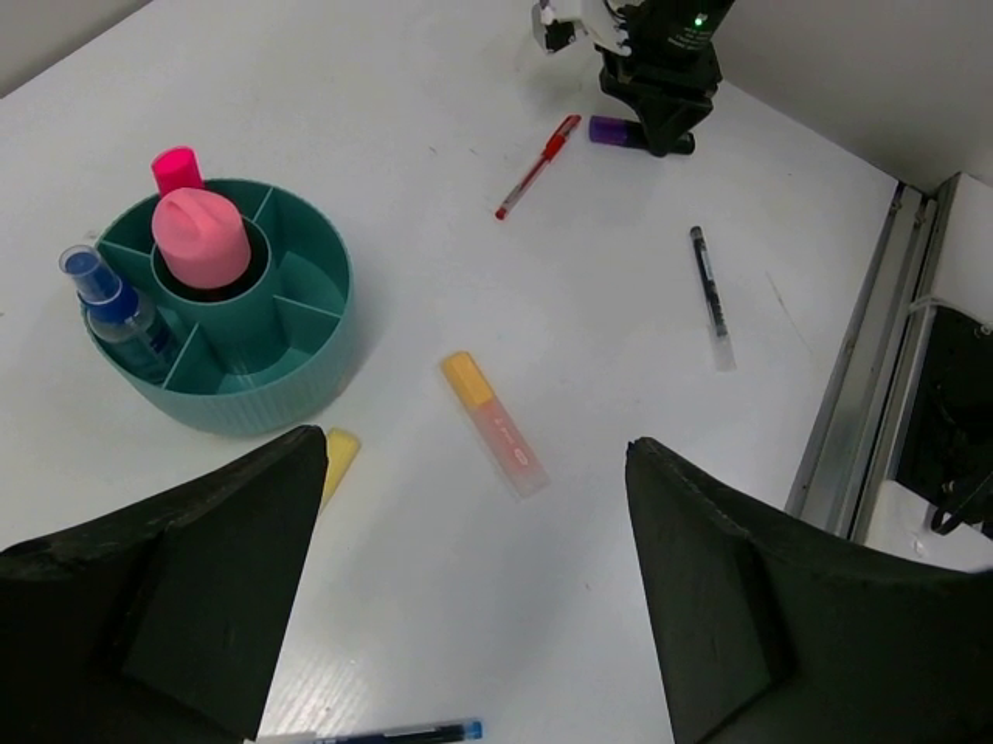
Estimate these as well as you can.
Q1. Where along the depth axis is the organizer @ column 267, row 355, counting from the camera? Answer in inches.
A1. 15.6

Q2. How wide is the pink cap @ column 197, row 228 from the gripper's point of view? Answer in inches.
A2. 1.6

Q3. open gripper how much for the blue-capped bottle? Answer in inches.
A3. 1.3

Q4. Estimate how far from the lens the blue-capped bottle is. Answer in inches.
A4. 12.3

